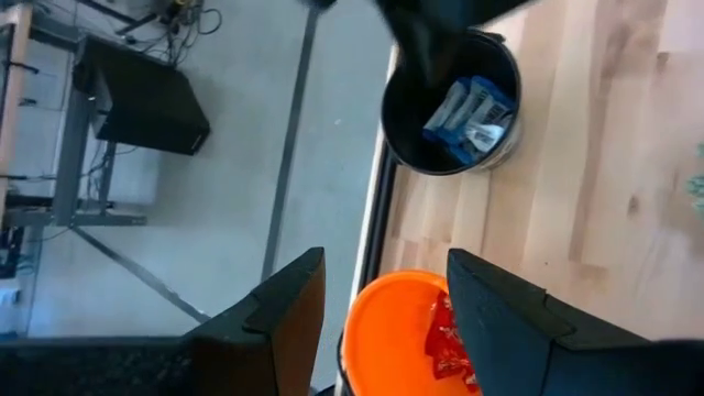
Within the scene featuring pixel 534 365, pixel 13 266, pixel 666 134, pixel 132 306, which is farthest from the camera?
pixel 13 266

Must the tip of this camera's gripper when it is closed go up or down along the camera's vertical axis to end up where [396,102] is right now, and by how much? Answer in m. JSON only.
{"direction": "up", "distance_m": 0.133}

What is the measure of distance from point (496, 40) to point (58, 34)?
2.741m

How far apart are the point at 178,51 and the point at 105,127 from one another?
3.272 feet

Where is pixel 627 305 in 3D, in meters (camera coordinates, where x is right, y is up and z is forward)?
(0.273, -0.104, 0.353)

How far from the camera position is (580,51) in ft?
1.284

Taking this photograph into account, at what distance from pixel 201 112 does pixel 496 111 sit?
7.309ft

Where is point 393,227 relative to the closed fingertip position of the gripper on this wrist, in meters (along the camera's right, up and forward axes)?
(0.044, -0.018, 0.402)

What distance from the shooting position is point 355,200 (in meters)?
1.568

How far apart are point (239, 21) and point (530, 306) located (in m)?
2.474

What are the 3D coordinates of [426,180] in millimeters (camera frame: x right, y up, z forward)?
(97, 28, 487)

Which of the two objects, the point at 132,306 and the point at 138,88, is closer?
the point at 138,88

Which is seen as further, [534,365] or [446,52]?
[446,52]

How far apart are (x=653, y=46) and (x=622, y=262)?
219 millimetres

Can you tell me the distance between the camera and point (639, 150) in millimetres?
356

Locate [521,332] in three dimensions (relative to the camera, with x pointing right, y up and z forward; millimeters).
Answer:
(32, -25, 67)

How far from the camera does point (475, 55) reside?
385mm

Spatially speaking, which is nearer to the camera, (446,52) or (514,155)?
(446,52)

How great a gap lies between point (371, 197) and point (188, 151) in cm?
205.9

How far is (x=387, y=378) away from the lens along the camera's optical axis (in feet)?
1.305

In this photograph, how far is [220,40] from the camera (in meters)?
2.249

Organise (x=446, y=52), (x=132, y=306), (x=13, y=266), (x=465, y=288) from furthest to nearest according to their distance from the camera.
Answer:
(x=13, y=266) → (x=132, y=306) → (x=446, y=52) → (x=465, y=288)

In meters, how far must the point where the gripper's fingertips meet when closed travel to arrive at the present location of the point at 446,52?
0.195

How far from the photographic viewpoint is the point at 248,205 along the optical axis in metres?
1.996

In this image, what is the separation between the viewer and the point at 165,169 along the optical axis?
2522 mm

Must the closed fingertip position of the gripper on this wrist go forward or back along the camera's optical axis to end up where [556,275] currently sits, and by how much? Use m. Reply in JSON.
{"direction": "forward", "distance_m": 0.281}

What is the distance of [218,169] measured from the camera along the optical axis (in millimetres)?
2177
